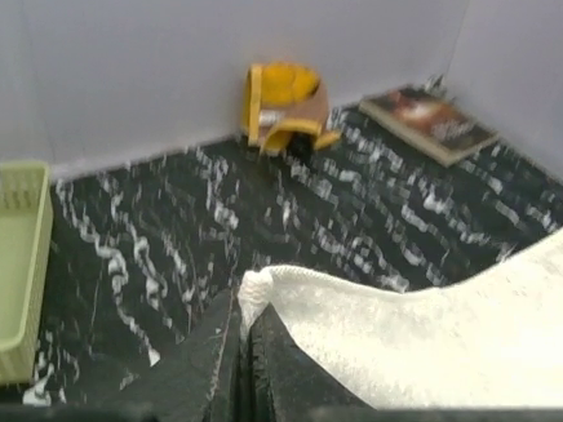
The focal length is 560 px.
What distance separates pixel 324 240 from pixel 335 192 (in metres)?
0.107

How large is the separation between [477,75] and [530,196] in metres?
0.317

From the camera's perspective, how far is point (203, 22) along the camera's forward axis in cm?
82.7

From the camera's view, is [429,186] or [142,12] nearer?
[142,12]

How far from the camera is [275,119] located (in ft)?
2.941

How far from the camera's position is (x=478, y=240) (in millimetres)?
810

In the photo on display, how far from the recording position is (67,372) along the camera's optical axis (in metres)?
0.583

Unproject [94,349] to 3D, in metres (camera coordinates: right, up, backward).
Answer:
(-0.209, -0.155, -0.610)

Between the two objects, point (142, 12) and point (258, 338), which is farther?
point (142, 12)

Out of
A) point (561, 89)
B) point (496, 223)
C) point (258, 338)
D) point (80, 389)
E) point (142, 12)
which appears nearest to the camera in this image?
point (258, 338)

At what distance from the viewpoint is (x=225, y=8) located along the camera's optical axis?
2.731 ft

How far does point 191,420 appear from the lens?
2.49 inches

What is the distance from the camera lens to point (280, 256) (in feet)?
2.451

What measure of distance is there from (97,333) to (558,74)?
0.833m

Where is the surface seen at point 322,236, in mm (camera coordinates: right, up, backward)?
(56, -36, -782)

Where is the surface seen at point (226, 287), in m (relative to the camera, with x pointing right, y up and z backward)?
(-0.069, -0.096, -0.698)

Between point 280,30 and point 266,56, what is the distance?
0.152 ft

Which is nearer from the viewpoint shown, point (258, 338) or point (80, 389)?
point (258, 338)

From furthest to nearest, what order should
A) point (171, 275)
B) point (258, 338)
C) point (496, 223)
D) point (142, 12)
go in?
point (496, 223)
point (142, 12)
point (171, 275)
point (258, 338)

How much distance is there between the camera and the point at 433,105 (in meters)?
1.066

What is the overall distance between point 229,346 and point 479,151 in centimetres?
95.3

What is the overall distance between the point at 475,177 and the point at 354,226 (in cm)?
25.3

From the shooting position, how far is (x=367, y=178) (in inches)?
35.15
